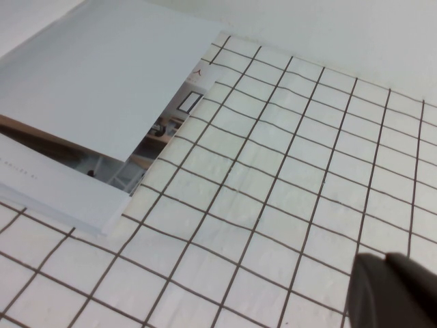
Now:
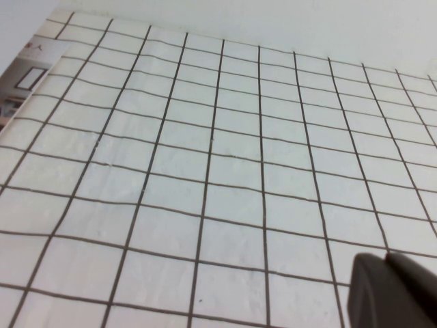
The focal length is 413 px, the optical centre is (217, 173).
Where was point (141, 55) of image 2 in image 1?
[278, 86]
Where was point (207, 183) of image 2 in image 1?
[311, 223]
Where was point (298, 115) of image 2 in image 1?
[411, 171]
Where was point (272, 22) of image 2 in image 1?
[408, 71]
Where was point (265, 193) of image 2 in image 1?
[360, 244]
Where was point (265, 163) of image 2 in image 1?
[366, 215]
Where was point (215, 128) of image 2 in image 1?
[328, 172]
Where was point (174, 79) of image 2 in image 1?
[302, 116]
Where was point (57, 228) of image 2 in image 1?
[193, 237]
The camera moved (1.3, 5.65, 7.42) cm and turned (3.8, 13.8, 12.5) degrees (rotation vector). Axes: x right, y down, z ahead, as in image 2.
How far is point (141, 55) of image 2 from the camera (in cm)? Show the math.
Match in image 1: (278, 86)
Lens distortion: small
Without the rotation = (278, 86) rotated by (-3.8, -13.8, -12.5) degrees = (162, 114)
Shift in y = 114 - 55 = 59 px
Pixels from centre = 114 - 173 = -59 px
Depth = (focal length * move down - pixels from centre * move ahead) / shift = (413 * 5.65 - (-59) * 7.42) / 59 = (2333.45 - (-437.78)) / 59 = 2771.23 / 59 = 47.0 cm
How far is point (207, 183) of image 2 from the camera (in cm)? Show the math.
Match in image 1: (311, 223)
Lens distortion: small
Without the rotation = (311, 223) rotated by (-3.8, -13.8, -12.5) degrees = (222, 239)
Shift in y = 239 - 183 = 56 px
Pixels from centre = 239 - 173 = 66 px
Depth = (focal length * move down - pixels from centre * move ahead) / shift = (413 * 5.65 - 66 * 7.42) / 56 = (2333.45 - 489.72) / 56 = 1843.73 / 56 = 32.9 cm
